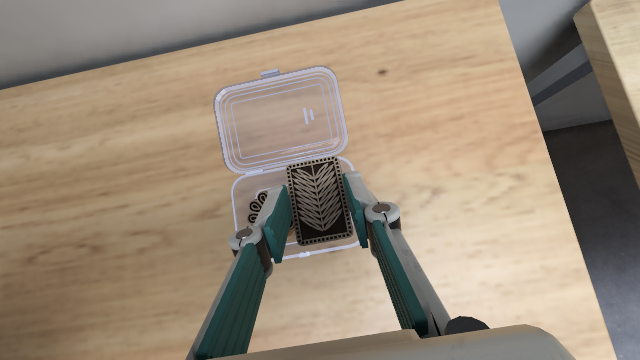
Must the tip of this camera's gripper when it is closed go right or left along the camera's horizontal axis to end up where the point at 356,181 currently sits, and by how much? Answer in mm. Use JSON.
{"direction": "right", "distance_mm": 25}

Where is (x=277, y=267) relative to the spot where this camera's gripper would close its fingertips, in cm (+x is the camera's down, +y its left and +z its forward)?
(7.6, 4.3, 9.8)

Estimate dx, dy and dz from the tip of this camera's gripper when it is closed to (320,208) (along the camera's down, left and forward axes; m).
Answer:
(0.004, -0.002, 0.014)

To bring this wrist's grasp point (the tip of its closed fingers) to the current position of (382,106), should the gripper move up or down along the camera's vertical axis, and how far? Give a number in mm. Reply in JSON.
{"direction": "up", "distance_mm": 100}

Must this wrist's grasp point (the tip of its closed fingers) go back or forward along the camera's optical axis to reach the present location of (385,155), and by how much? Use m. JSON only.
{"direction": "forward", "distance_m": 0.106}

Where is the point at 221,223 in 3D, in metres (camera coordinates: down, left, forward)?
(0.048, 0.110, 0.283)

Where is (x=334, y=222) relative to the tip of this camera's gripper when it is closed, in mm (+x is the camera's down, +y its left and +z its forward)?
(14, -12, 14)

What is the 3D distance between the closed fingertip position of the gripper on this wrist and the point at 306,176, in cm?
2.8

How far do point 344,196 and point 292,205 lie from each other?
0.039m

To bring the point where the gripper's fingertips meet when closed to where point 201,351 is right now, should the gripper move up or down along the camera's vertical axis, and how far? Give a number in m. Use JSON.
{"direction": "down", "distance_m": 0.033}

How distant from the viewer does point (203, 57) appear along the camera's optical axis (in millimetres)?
320

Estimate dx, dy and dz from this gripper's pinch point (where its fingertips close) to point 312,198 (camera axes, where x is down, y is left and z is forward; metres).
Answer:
(-0.003, 0.004, 0.017)

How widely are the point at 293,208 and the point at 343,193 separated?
0.039m

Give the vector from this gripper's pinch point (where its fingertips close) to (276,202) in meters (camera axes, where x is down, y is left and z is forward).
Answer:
(-0.003, 0.025, -0.012)

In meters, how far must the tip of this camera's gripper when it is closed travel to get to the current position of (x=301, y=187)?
0.024

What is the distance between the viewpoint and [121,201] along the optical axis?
0.299 metres

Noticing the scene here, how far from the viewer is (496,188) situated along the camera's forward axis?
0.856 feet

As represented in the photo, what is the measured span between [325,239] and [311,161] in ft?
0.192

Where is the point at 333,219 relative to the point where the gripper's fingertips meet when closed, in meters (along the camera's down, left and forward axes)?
(0.012, -0.012, 0.014)

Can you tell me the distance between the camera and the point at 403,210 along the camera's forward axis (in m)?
0.266
